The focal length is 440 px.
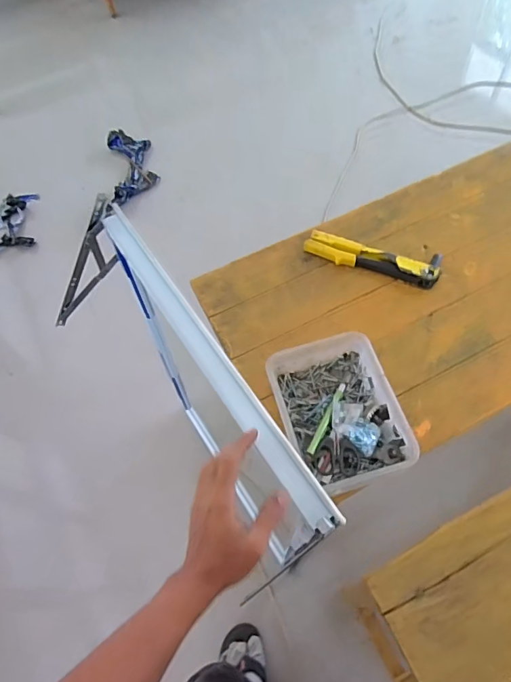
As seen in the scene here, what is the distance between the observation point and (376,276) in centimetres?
81.9

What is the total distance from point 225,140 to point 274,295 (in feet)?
5.393

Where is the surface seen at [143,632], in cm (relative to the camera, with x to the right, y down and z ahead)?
(-9.9, 25.7, 38.8)

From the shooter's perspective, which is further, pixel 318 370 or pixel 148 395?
pixel 148 395

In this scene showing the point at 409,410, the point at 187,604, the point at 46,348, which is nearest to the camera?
the point at 187,604

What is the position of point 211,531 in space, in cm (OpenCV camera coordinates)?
(-4.5, 19.2, 44.4)

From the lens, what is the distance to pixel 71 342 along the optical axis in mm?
2019

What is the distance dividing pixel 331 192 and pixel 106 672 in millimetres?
1948

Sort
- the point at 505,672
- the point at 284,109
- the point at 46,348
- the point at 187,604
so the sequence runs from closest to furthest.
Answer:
1. the point at 187,604
2. the point at 505,672
3. the point at 46,348
4. the point at 284,109

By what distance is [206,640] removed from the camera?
1121mm

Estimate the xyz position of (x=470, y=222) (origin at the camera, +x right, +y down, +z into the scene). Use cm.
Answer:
(42.4, -23.4, 86.7)

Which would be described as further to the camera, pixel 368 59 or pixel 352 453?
pixel 368 59

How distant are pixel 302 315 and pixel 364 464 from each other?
0.944ft

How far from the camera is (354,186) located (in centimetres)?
201.3

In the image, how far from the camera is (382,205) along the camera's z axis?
2.992ft

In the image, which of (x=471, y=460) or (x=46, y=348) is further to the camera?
(x=46, y=348)

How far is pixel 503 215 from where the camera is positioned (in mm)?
876

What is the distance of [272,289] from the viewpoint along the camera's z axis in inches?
32.88

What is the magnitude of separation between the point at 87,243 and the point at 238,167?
1483 mm

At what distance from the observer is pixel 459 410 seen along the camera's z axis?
0.700m

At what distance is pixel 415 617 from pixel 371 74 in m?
2.524

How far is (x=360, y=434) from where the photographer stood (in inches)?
24.95

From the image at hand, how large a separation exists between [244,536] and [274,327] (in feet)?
1.373
